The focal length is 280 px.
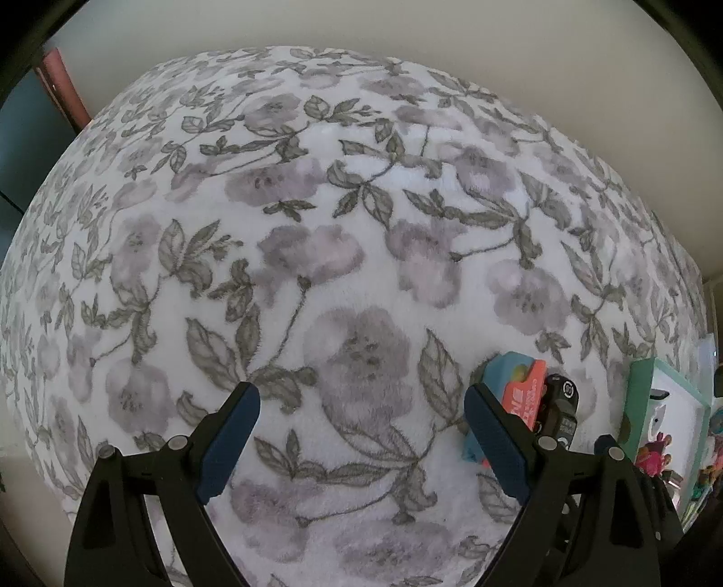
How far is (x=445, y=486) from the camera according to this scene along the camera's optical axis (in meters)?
0.138

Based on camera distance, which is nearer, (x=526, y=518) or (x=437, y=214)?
(x=526, y=518)

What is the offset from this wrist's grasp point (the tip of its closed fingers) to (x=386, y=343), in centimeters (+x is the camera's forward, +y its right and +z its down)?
(3.0, 1.5, -1.5)

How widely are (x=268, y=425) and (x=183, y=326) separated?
3.39 inches

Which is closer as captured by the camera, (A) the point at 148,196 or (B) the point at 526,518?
(B) the point at 526,518

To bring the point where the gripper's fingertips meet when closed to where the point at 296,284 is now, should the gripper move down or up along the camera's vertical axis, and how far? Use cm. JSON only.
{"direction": "up", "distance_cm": 5.0}

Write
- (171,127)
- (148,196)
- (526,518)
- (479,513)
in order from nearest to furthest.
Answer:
1. (526,518)
2. (479,513)
3. (148,196)
4. (171,127)

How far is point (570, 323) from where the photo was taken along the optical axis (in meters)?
0.169

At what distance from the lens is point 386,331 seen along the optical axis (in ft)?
0.534

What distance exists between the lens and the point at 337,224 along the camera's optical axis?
0.592 feet

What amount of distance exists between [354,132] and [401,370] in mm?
199

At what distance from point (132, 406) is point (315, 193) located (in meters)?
0.206

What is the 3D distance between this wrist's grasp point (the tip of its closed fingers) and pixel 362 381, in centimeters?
2.5

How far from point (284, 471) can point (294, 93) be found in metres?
0.344

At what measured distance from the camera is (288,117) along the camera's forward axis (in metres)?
0.215

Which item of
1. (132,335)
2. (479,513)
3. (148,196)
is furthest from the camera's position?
(148,196)

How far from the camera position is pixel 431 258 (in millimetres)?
177

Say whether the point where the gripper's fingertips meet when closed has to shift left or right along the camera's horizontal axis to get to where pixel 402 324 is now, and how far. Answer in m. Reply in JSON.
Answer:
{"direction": "right", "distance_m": 0.025}

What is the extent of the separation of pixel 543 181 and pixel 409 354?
0.714 ft

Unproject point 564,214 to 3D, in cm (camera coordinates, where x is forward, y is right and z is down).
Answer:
(18.6, 18.1, -8.5)

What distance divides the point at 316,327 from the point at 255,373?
4.6 cm

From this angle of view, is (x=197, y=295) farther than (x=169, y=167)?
No

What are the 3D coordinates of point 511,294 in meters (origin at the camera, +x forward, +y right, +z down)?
(0.173, 0.105, -0.011)

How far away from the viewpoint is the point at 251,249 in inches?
6.81

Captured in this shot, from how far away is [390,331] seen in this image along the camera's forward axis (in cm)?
16.3

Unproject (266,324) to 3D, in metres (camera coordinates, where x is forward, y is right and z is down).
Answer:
(0.161, -0.056, 0.009)

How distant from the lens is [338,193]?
0.187 m
